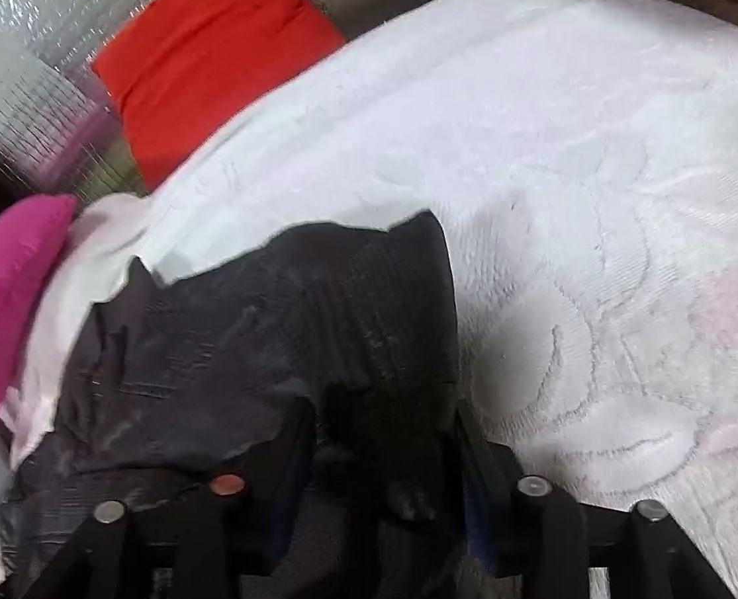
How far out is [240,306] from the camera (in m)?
0.202

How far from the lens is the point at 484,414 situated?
0.141 meters

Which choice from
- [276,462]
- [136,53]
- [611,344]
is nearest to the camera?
[276,462]

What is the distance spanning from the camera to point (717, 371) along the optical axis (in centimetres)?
9.8

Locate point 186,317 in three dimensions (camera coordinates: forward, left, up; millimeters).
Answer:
(234, 113, -11)

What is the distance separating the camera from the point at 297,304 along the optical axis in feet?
0.545

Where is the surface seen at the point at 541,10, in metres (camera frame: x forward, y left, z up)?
(0.257, -0.145, 0.245)

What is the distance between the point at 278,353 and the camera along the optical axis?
16.3 cm

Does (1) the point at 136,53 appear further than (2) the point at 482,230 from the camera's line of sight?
Yes

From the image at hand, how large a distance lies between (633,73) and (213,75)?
55.4 centimetres

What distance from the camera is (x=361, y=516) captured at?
0.106 meters

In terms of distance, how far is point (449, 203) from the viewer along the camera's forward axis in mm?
197

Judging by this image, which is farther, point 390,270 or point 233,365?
point 233,365

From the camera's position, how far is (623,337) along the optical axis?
12.4cm

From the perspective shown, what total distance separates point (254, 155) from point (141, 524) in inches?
14.13

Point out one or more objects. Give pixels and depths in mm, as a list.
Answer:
- red cushion [215,47]: 505 mm
- black jacket [262,338]: 176 mm

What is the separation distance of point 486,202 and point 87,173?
3.124 ft
